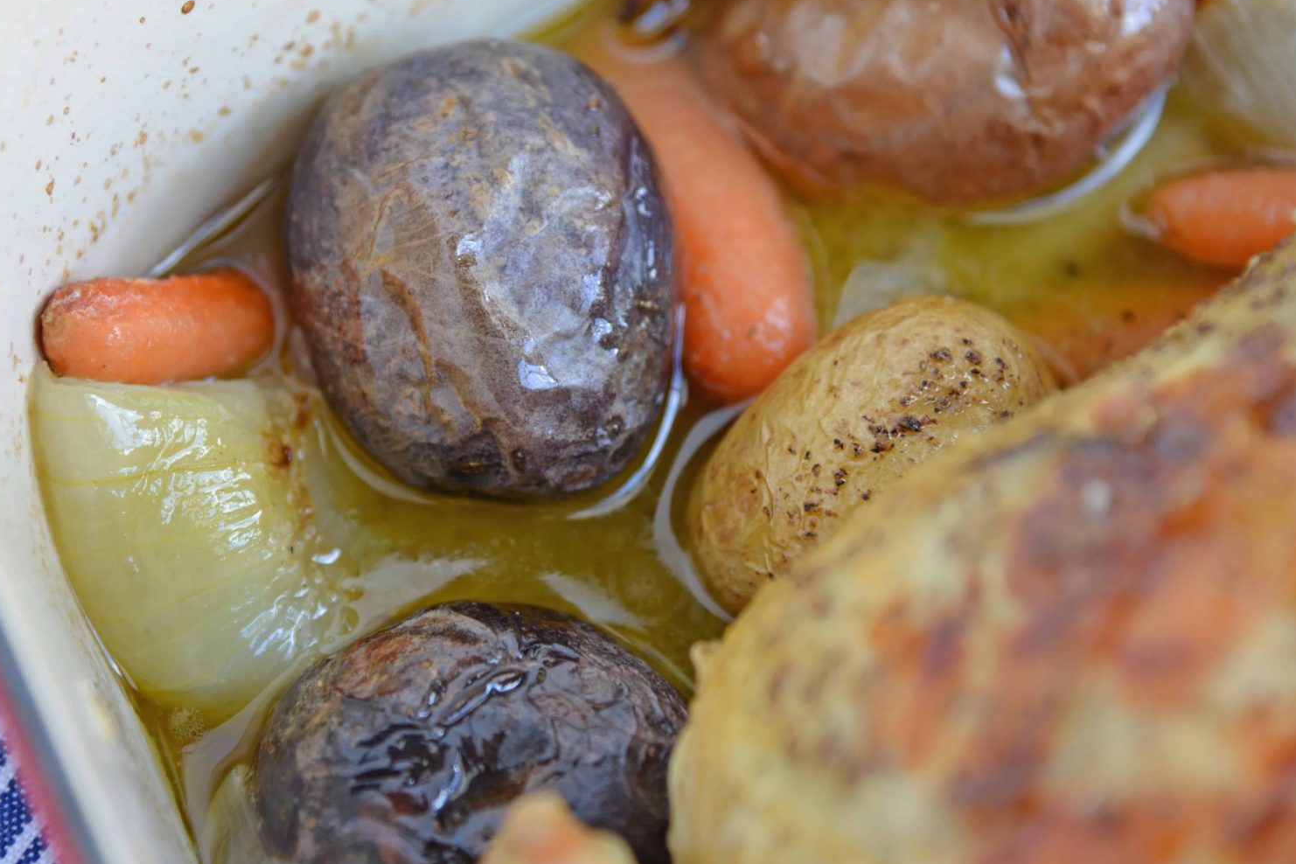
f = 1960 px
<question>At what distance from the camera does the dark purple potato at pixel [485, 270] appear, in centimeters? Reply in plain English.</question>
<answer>Looks like 20.6 centimetres.</answer>
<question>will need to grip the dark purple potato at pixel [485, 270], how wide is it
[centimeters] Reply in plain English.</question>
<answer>Probably around 4.1 centimetres.</answer>
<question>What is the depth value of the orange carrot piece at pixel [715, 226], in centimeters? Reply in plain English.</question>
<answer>Roughly 23.2 centimetres.</answer>
